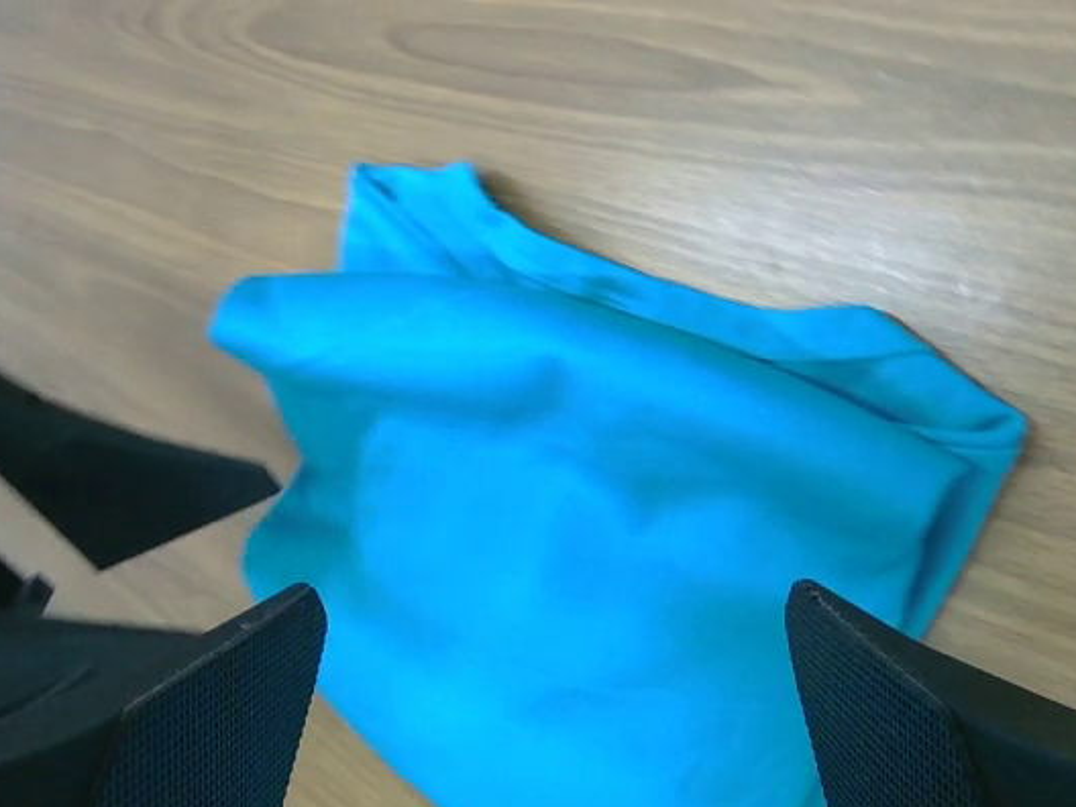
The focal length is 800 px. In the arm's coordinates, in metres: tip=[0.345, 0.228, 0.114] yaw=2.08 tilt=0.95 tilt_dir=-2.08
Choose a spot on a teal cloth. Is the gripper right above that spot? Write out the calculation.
Teal cloth: pixel (579, 463)
Going straight down, the gripper lands at: (741, 537)
Gap right in the image ≈ -0.052 m
Gap up in the image ≈ 0.018 m
Image right, in the arm's axes = (cos(yaw), sin(yaw)) = (cos(2.08), sin(2.08)) = (-0.487, 0.873)
Image up, in the arm's axes = (-sin(yaw), cos(yaw)) = (-0.873, -0.487)
Move = gap right × image right + gap up × image up = -0.052 × (-0.487, 0.873) + 0.018 × (-0.873, -0.487) = (0.010, -0.054) m
New position = tip + move = (0.345, 0.228) + (0.010, -0.054) = (0.355, 0.174) m
Distance to move = √(0.010² + (-0.054)²) = 0.055 m
Lined up (within 0.02 m)? 0.055 ≥ 0.02, so no
